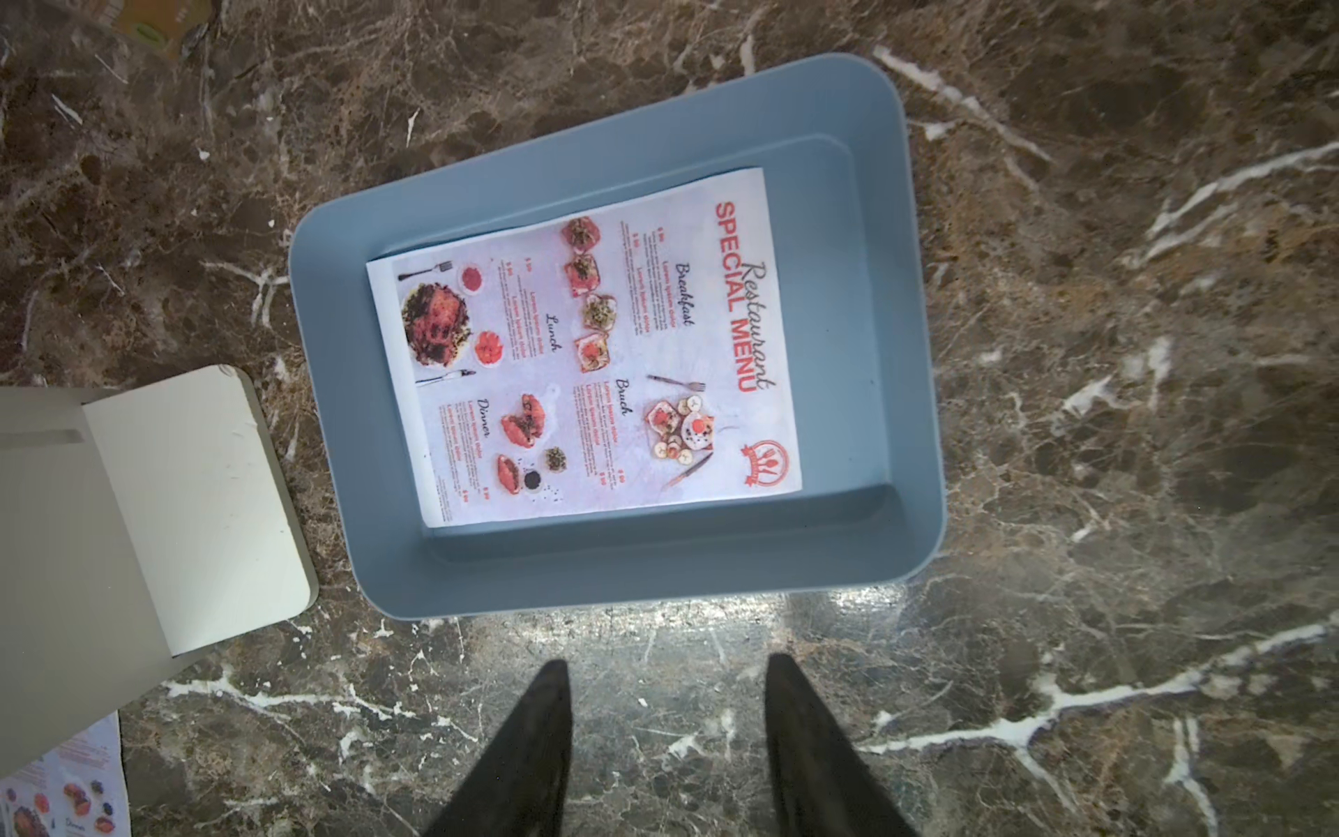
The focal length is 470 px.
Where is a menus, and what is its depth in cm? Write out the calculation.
Position in the image: (583, 338)
Endpoints: (393, 384), (783, 328)
Size in the image = √((783 - 393)² + (384 - 328)²) = 394 px
True size ≈ 20.8 cm
Distance = focal length · true size / size in the image = 470 · 20.8 / 394 = 24.8 cm
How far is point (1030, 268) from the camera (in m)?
0.198
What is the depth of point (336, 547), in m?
0.283
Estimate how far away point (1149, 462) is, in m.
0.198
